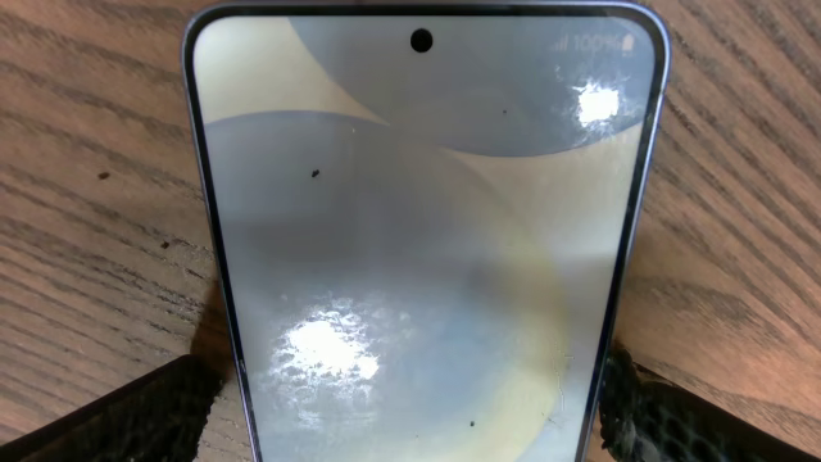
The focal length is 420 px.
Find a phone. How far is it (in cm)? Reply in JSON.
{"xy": [423, 135], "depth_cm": 7.3}
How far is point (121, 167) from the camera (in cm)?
8.1
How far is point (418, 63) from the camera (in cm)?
6.9
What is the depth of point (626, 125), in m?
0.07
